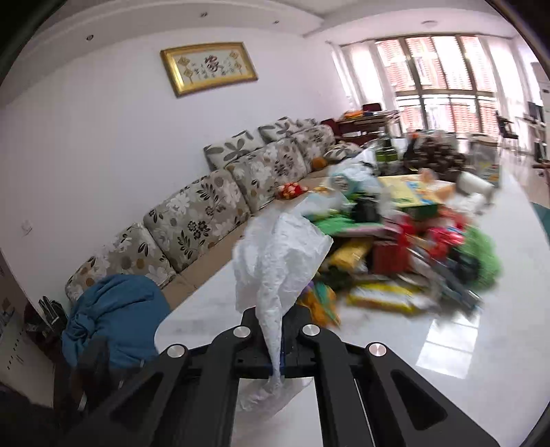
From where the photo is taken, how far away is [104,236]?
1096 mm

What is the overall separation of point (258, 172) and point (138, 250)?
3.620 ft

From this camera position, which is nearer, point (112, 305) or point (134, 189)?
point (112, 305)

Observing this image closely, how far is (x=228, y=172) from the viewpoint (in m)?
1.549

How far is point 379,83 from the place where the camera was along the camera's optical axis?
9.251ft

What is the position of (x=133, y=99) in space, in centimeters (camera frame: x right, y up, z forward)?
(-108.2, 105.5, 104.2)

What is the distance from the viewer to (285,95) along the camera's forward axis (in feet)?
6.628

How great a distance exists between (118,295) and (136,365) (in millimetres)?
382

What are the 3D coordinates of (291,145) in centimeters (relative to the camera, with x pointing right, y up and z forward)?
(14.0, 92.3, 192.6)

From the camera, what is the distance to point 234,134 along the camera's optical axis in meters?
1.706

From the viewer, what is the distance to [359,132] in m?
2.624

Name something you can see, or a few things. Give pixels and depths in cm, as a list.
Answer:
- white plastic bag (275,261): 9.8 cm

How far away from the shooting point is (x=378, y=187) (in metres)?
0.321

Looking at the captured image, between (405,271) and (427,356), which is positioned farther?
(405,271)

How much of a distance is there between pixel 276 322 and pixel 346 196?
1.075 ft

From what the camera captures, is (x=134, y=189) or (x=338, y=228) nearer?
(x=338, y=228)

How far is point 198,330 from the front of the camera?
0.358 metres

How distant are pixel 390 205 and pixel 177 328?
0.461 meters
